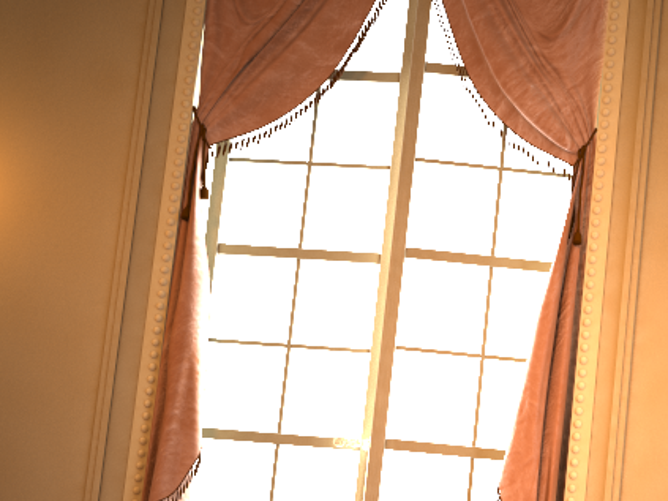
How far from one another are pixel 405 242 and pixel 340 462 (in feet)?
2.43

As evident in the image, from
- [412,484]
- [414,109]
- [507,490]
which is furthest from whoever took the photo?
[414,109]

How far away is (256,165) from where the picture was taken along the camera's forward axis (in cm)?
489

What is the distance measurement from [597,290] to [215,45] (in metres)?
1.49

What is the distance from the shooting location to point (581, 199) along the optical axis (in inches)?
169

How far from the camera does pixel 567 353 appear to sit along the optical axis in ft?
13.6

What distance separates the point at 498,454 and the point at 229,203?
127 centimetres

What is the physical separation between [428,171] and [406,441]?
89cm

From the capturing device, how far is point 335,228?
476cm

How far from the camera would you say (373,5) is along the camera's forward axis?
15.5 ft

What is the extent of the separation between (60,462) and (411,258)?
126 centimetres

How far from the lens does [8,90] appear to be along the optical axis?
4694 millimetres

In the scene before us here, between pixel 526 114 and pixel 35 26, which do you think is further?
pixel 35 26

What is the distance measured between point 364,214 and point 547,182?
62 centimetres

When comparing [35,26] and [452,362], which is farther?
[35,26]

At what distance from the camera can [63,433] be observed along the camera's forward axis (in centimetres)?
446

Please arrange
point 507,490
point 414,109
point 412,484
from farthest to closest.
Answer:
point 414,109, point 412,484, point 507,490

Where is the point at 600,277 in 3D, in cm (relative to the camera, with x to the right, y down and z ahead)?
(80, 7, 420)

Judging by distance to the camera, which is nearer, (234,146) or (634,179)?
(634,179)

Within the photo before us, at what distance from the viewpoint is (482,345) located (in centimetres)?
447

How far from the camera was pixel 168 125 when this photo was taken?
15.4 ft

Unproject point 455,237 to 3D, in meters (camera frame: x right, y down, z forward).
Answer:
(0.39, -0.04, 4.56)

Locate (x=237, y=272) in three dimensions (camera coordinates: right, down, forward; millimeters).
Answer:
(-315, 79, 4805)
